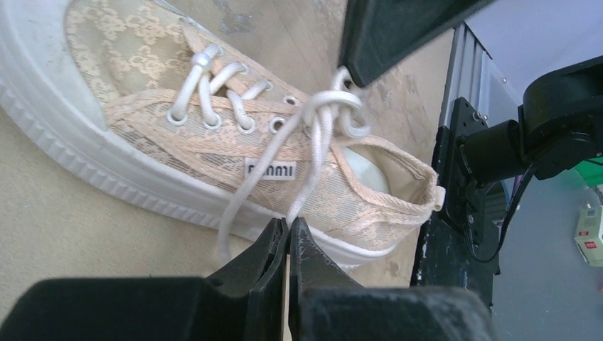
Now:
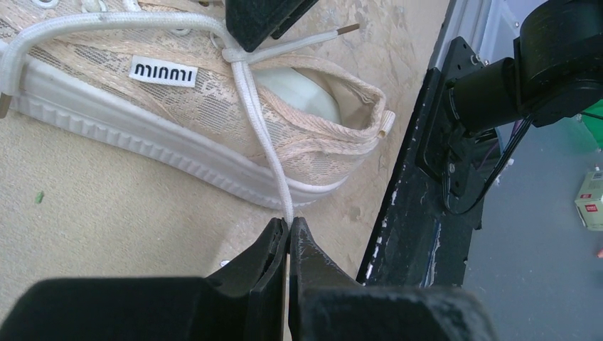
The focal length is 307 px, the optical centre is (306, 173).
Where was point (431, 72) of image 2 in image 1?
[442, 130]
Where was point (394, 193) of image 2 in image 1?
[424, 246]
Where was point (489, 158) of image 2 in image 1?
[499, 206]
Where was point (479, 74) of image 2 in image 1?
[486, 134]
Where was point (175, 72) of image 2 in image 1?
[279, 168]
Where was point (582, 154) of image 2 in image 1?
[573, 192]
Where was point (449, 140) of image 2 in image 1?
[465, 192]
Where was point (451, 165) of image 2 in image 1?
[470, 216]
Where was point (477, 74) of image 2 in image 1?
[484, 133]
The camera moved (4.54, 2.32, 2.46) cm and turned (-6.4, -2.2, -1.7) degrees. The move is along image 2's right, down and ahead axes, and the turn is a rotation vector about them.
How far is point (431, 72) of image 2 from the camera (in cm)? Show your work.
Same point in image 1: (442, 130)
Lens distortion: small
Without the rotation = (442, 130) rotated by (6.4, 2.2, 1.7) degrees = (461, 98)
Shift in x = 461 - 431 = 30 px
Pixels from centre = 461 - 306 = 155 px
Depth = (focal length * move right - pixels from centre * move ahead) / shift = (307 * 4.54 - 155 * 2.46) / 30 = (1393.78 - 381.3) / 30 = 1012.48 / 30 = 33.7 cm
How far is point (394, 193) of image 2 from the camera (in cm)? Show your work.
Same point in image 1: (424, 246)
Lens distortion: small
Without the rotation = (424, 246) rotated by (6.4, 2.2, 1.7) degrees = (433, 215)
Shift in x = 433 - 394 = 39 px
Pixels from centre = 433 - 306 = 127 px
Depth = (focal length * move right - pixels from centre * move ahead) / shift = (307 * 4.54 - 127 * 2.46) / 39 = (1393.78 - 312.42) / 39 = 1081.36 / 39 = 27.7 cm
